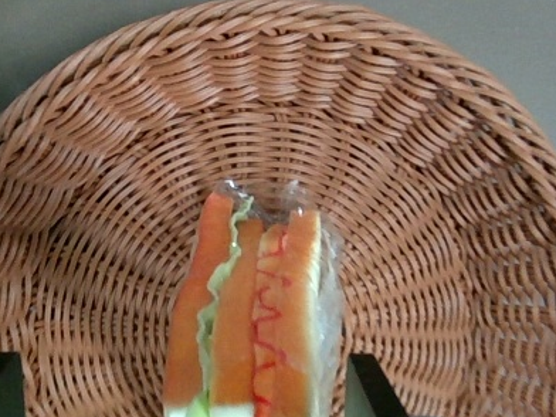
Question: camera to the reddish-brown basket near (453, 195) distance pls
(A) 10.8 inches
(B) 19.4 inches
(C) 35.0 inches
Answer: A

Question: what is the distance from camera to the surface at (434, 13) minus the distance to the surface at (246, 414)
(A) 3.9 inches
(B) 5.5 inches
Answer: B

Question: Judging from the image, how far is the reddish-brown basket near (453, 195) from the surface at (260, 224)?
(A) 2.6 inches
(B) 4.0 inches
Answer: B

Question: depth of the surface at (301, 318)
(A) 7.1 inches
(B) 12.6 inches
(C) 3.9 inches
Answer: A

Question: Tell me how far it is between the surface at (301, 318) and the surface at (376, 84).
(A) 2.3 inches
(B) 4.6 inches
Answer: B

Question: what is distance of the surface at (20, 253) to the camera
(A) 37.1 inches
(B) 18.6 inches
(C) 9.3 inches
Answer: C

Question: Compute the depth of the surface at (376, 84) in camera coordinates.
(A) 25.1 inches
(B) 15.6 inches
(C) 6.0 inches
(D) 9.7 inches
Answer: D

Question: Is the surface at (260, 224) nearer than 6 inches to the camera or not?
(A) Yes
(B) No
Answer: B

